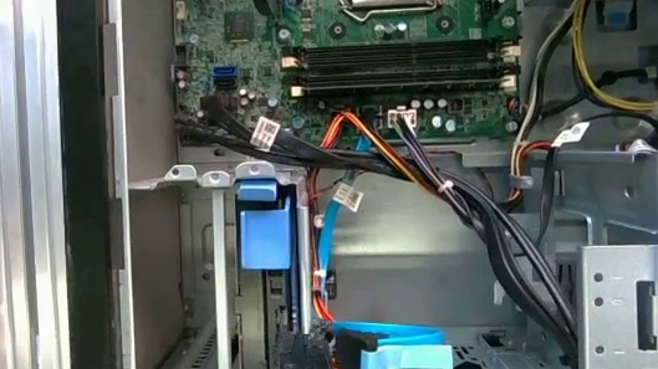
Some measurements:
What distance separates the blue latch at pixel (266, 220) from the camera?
22.0 centimeters
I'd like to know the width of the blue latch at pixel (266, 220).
2.3 centimeters
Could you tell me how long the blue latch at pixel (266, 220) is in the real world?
4.0 centimeters
